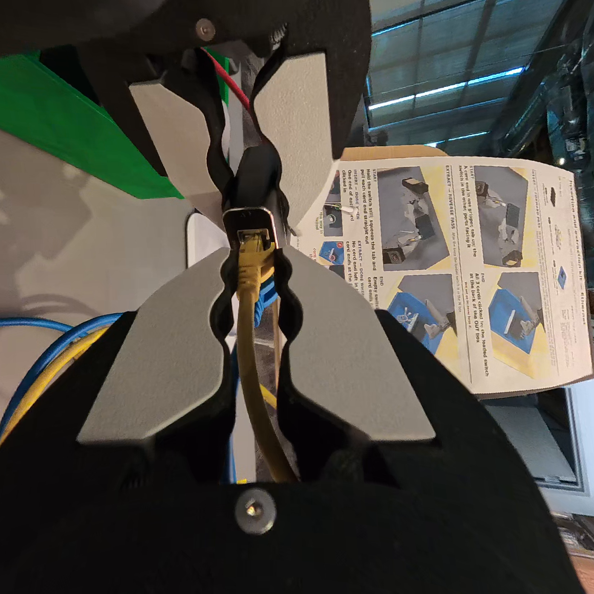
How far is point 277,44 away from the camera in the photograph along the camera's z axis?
0.110 meters

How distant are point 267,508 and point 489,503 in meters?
0.035

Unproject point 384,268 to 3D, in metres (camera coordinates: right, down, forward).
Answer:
(0.102, -0.037, 0.422)

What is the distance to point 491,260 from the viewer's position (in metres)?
0.439

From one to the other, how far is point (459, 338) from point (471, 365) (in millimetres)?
34

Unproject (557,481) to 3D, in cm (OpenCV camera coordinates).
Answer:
(242.2, 170.6, 367.9)

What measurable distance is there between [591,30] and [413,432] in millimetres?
4445

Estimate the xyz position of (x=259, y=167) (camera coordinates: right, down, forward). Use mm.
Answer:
(-18, -61, 155)

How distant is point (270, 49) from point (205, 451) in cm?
11.4

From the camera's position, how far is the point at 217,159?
0.462ft

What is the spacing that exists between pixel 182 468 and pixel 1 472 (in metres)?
0.031

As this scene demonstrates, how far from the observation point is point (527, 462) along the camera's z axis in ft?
12.754

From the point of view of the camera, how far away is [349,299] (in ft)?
0.337

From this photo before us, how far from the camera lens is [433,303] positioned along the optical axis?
0.426 meters

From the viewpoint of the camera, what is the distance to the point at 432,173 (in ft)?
1.404

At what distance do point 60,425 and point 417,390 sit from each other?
0.072 meters

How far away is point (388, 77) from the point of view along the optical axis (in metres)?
4.539

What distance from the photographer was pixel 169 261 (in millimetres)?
410
